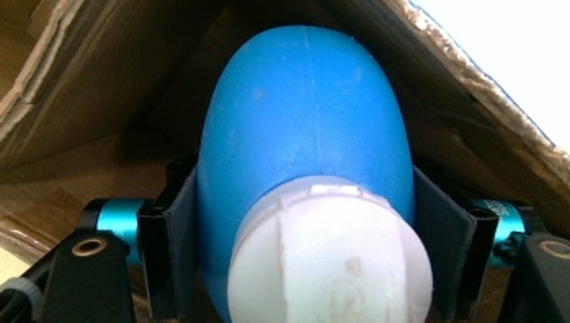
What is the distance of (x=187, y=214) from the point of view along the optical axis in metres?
0.086

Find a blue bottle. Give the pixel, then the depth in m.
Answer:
[302, 131], 0.081 m

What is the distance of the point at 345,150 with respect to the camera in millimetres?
81

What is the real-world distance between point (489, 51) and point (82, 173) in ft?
0.836

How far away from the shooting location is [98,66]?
0.331 ft

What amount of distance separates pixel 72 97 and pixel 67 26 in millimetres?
32

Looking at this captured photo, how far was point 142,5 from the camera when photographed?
103 millimetres

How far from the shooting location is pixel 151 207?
7.7cm

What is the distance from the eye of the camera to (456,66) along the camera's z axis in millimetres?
79

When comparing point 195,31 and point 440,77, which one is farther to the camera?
point 195,31

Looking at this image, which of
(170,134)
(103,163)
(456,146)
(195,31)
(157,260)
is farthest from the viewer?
(170,134)

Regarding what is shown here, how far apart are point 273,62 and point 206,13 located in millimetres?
119

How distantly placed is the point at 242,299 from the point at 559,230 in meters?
0.095

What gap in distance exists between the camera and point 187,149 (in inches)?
9.33

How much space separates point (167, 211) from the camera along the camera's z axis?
0.076 meters

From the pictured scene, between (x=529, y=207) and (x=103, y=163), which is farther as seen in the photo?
(x=103, y=163)

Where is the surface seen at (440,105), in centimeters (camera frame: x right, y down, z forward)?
(4.5, -1.6, 10.5)

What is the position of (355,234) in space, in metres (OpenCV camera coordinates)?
(0.012, 0.012, 0.059)
